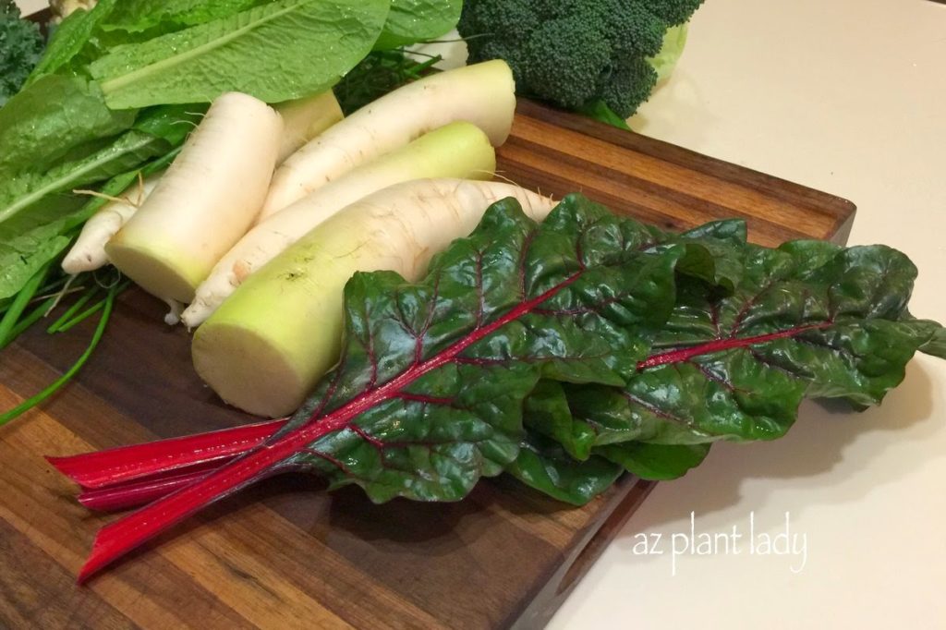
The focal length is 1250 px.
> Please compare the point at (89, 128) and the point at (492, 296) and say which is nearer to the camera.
the point at (492, 296)
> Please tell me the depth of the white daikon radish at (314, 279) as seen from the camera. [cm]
about 57.0cm
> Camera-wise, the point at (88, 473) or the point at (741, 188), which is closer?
the point at (88, 473)
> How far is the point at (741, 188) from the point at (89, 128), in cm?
about 35.5cm
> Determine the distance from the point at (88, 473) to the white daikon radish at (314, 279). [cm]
about 12.9cm
